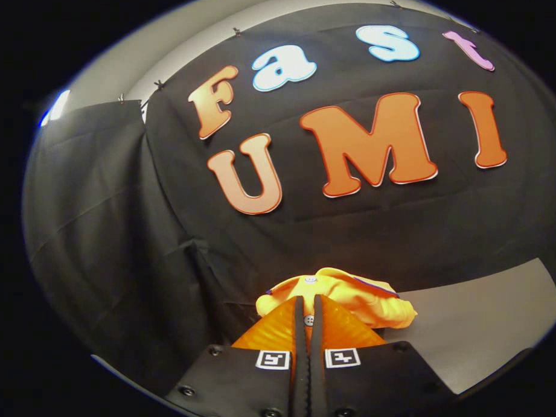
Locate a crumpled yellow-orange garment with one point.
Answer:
(357, 297)

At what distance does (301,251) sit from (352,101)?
26.03 inches

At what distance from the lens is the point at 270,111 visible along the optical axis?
61.2 cm

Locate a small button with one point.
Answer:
(309, 320)

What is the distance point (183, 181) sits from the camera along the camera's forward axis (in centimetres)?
89.3

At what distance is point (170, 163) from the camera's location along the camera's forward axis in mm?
889

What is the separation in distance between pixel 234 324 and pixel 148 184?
3.261 ft

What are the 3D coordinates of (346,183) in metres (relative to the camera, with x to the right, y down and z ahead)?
(0.212, -0.091, 0.591)

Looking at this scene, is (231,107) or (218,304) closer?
(231,107)

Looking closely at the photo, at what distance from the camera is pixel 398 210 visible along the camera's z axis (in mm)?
554

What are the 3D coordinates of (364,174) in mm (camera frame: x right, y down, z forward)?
(262, -122, 555)

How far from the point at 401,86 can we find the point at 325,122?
288 millimetres

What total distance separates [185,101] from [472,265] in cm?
156.2

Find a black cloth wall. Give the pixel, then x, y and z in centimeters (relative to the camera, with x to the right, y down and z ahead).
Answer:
(339,234), at (21.9, 10.6, 67.6)

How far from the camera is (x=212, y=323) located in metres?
0.86

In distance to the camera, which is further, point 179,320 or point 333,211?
point 179,320

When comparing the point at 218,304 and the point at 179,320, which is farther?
the point at 218,304

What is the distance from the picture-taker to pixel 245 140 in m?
0.69

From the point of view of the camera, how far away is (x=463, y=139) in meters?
0.36

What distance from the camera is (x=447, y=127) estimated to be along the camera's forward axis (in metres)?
0.38
